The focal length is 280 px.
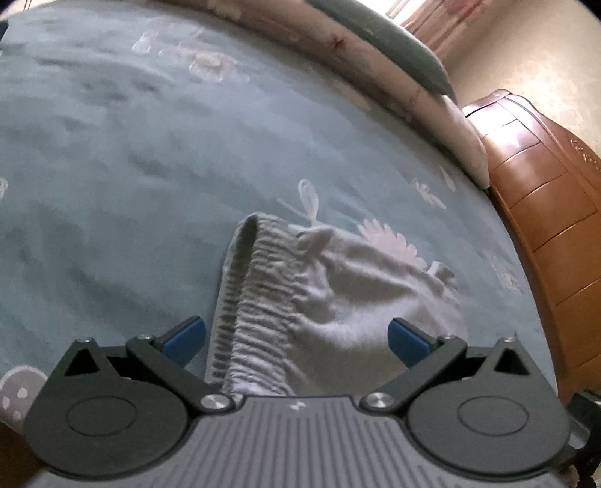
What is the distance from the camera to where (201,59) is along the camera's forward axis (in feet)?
1.279

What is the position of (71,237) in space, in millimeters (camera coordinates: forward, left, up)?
(157, 166, 12)

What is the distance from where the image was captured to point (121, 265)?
0.561 ft

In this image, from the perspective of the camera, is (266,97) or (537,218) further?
(537,218)

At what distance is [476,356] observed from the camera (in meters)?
0.078

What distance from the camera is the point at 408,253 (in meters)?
0.386

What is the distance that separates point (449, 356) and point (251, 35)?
86.0 centimetres

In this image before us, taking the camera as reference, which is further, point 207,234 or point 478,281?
point 478,281

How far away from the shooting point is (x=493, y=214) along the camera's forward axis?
95.8 centimetres

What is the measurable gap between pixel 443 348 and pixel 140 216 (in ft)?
0.713

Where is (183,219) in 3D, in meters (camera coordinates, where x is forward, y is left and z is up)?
(0.218, 0.095, 0.029)

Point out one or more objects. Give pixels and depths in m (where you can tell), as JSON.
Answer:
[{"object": "glossy wooden headboard", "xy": [545, 194]}, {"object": "rolled pinkish quilt", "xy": [375, 72], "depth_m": 0.749}, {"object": "grey-green pillow", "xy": [394, 45], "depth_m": 0.726}]

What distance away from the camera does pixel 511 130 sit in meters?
1.086

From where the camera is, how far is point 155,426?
47mm

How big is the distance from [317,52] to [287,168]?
662 millimetres

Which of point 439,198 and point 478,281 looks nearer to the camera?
point 478,281

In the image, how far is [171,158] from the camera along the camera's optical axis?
9.55 inches

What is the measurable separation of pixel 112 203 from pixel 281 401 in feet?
0.679
